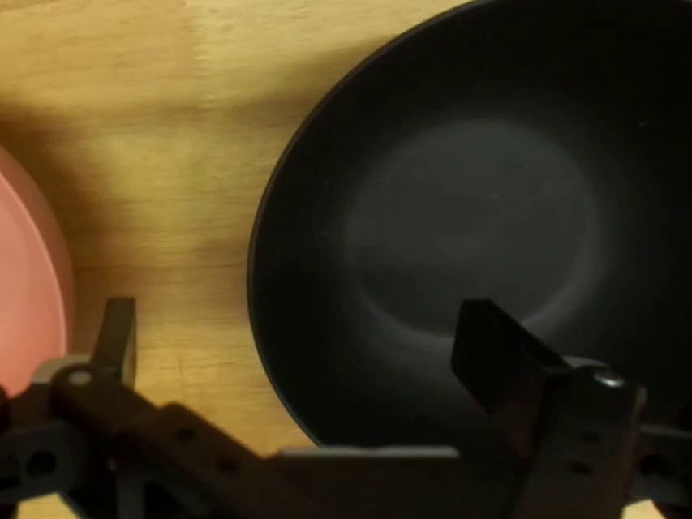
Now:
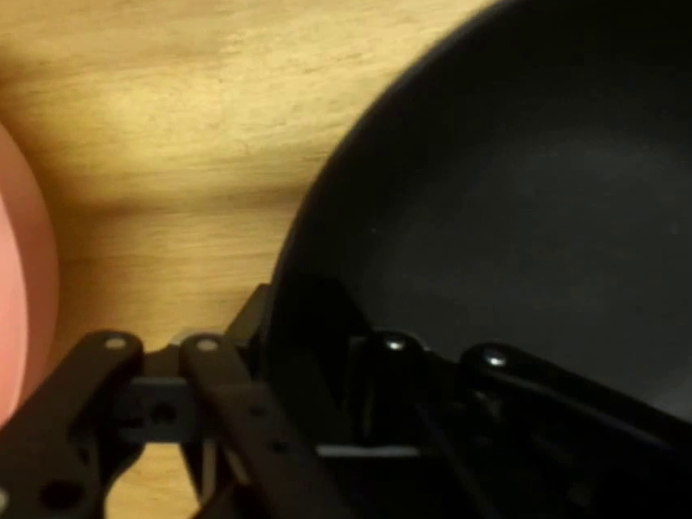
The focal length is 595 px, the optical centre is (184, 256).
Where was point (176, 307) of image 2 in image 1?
[164, 305]
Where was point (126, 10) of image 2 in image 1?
[121, 70]
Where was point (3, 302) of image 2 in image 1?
[18, 302]
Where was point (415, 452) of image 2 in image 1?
on the gripper
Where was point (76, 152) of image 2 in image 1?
[80, 182]
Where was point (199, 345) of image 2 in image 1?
on the gripper
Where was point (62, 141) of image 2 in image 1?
[67, 173]
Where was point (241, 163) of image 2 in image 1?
[216, 194]
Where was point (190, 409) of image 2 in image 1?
on the gripper
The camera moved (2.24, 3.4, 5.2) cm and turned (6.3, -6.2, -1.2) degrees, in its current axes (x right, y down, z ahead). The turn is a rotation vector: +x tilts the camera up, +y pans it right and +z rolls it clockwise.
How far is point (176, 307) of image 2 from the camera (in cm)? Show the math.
In image 1: (164, 305)
Lens distortion: small
With the camera's turn undone = (164, 305) rotated by (-6.3, 6.2, 1.2) degrees = (227, 372)
Shift in y = 372 − 307 = 65 px
Pixels from centre = 372 − 256 = 116 px
Depth = (focal length × move down − pixels from centre × move ahead) / shift = (595 × 3.4 − 116 × 5.2) / 65 = (2023 − 603.2) / 65 = 1419.8 / 65 = 21.8 cm
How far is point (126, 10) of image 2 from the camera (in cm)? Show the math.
In image 1: (121, 70)
Lens distortion: small
With the camera's turn undone = (121, 70) rotated by (-6.3, 6.2, 1.2) degrees = (190, 140)
Shift in y = 140 − 10 = 130 px
Pixels from centre = 140 − 256 = -116 px
Depth = (focal length × move down − pixels from centre × move ahead) / shift = (595 × 3.4 − (-116) × 5.2) / 130 = (2023 − (-603.2)) / 130 = 2626.2 / 130 = 20.2 cm
